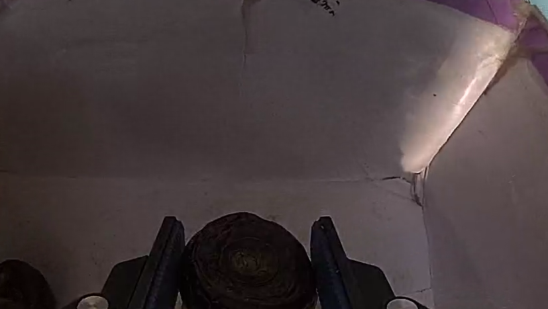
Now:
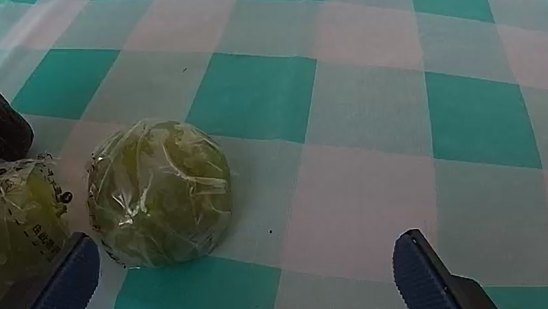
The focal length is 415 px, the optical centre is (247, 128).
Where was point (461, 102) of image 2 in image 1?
out of view
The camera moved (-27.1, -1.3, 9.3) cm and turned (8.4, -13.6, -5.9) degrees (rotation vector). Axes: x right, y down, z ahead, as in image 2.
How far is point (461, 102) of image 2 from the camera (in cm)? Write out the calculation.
In image 1: out of view, so can't triangulate
Depth by eye ≈ 18.2 cm
